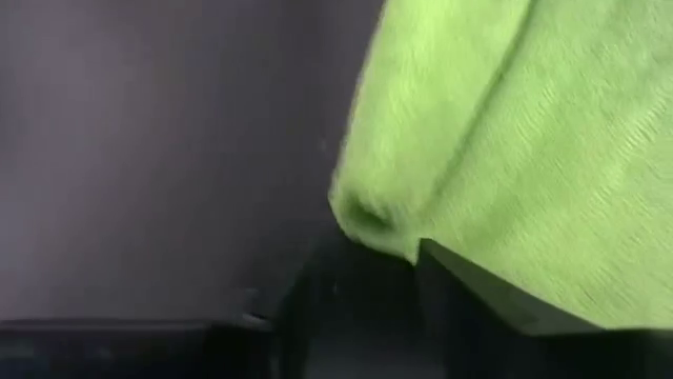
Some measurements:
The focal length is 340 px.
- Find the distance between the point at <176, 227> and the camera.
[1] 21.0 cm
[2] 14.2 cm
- [2] 14.2 cm
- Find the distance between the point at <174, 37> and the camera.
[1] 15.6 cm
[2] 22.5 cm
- [1] 15.6 cm
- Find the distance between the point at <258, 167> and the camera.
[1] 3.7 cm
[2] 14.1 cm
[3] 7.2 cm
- [2] 14.1 cm
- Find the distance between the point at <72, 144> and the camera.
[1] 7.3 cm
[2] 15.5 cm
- [2] 15.5 cm
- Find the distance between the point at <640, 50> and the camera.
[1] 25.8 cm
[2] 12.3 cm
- [2] 12.3 cm
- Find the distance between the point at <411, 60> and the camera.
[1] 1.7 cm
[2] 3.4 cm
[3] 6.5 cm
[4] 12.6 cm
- [4] 12.6 cm
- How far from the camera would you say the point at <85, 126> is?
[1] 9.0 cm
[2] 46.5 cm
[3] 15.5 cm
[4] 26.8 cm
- [3] 15.5 cm
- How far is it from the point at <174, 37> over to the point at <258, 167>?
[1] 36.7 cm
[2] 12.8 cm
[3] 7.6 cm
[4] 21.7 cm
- [3] 7.6 cm
